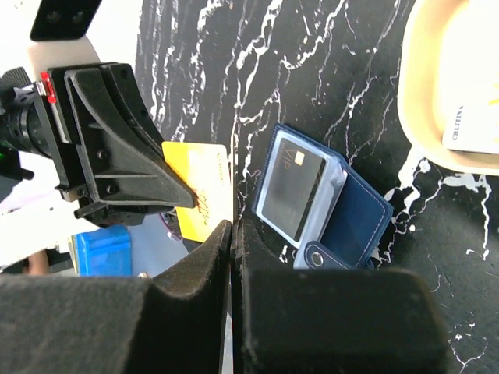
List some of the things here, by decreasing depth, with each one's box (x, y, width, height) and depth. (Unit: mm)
- black VIP card: [261, 139, 65, 102], 275 mm
- blue leather wallet: [269, 124, 124, 145], 218 mm
- beige plastic tray: [398, 0, 101, 175], 166 mm
- white box: [443, 101, 56, 53], 156 mm

